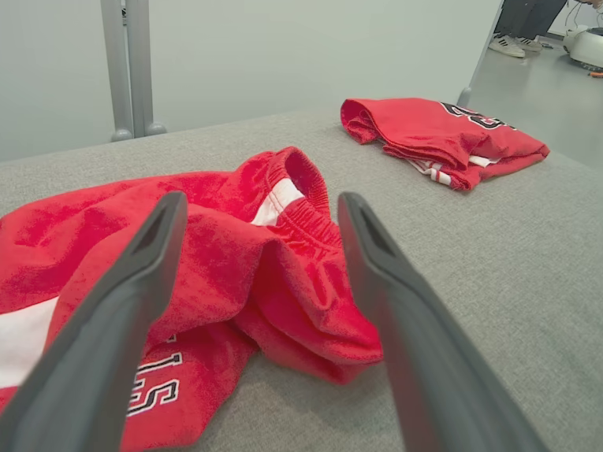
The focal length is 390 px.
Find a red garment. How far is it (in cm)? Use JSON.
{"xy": [463, 147], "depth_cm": 38.5}
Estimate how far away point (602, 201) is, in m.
0.407
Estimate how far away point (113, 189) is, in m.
0.260
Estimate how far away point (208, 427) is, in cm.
17.9
